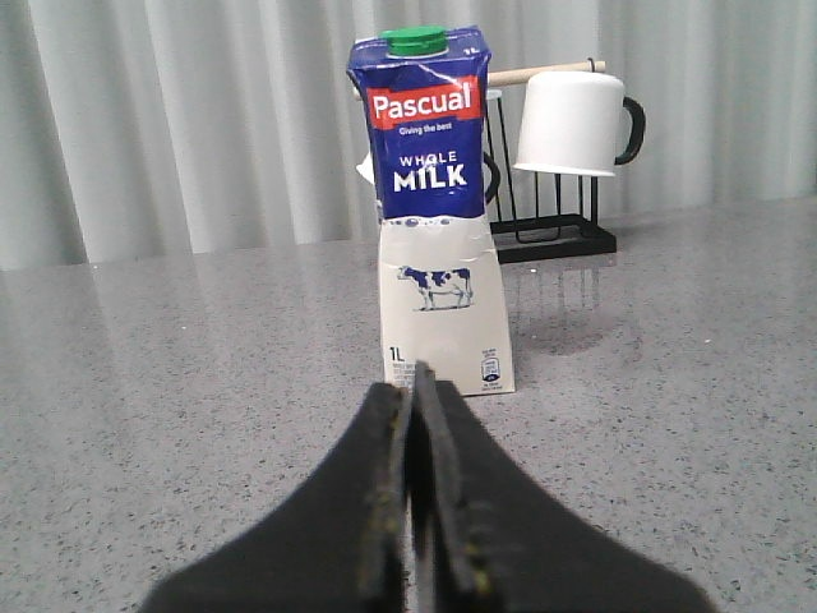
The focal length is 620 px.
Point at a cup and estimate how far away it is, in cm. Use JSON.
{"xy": [571, 114], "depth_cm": 55.2}
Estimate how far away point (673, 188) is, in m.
0.794
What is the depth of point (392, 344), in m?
0.349
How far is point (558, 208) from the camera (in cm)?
70.6
